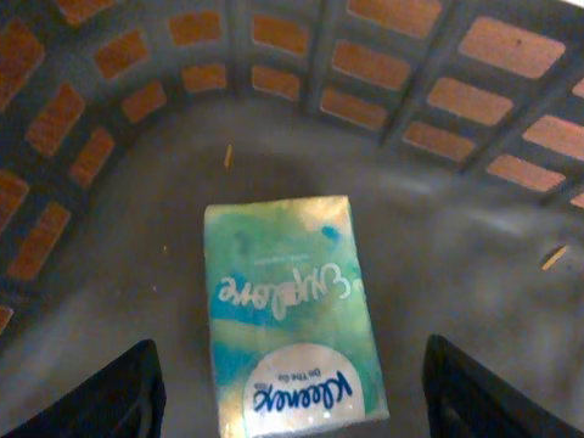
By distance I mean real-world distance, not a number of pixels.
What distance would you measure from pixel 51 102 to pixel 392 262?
0.13 meters

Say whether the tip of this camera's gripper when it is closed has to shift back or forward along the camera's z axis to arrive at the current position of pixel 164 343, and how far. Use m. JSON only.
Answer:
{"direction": "forward", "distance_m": 0.051}

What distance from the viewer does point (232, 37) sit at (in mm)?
138

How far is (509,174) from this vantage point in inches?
5.92

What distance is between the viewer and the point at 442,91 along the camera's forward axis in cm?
12.8

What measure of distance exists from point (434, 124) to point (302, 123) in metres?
0.05

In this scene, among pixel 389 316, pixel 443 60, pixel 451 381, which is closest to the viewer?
pixel 451 381

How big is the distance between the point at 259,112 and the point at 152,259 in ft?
0.24

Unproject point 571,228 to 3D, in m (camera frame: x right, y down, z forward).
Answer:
(0.115, 0.004, 0.160)

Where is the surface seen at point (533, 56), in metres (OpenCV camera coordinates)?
(0.066, -0.044, 0.107)

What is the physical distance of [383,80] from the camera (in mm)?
133

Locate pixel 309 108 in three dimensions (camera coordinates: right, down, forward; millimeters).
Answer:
(7, -44, 160)

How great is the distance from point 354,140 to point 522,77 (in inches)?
2.61

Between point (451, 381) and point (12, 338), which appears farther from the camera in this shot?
point (12, 338)

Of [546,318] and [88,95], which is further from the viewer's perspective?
[546,318]

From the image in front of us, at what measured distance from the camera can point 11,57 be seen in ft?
0.34

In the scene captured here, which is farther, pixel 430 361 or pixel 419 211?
pixel 419 211

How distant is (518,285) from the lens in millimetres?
160

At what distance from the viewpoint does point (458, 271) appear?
160 mm

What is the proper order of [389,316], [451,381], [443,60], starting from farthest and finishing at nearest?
[389,316]
[443,60]
[451,381]

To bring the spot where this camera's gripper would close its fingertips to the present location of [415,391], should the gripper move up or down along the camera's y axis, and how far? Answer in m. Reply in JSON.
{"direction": "down", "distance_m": 0.030}

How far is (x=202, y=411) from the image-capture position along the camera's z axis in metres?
0.14

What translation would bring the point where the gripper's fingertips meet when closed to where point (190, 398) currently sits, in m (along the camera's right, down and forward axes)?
(-0.036, 0.030, 0.046)

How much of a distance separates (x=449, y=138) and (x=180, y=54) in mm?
103

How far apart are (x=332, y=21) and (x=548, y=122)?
7.5 cm

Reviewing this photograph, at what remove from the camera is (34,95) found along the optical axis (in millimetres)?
113

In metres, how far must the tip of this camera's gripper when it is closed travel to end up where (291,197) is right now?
0.08
